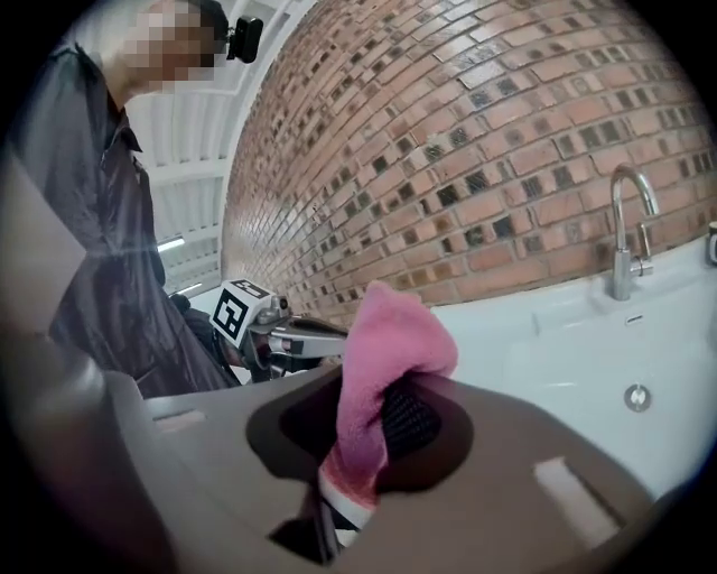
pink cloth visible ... yes
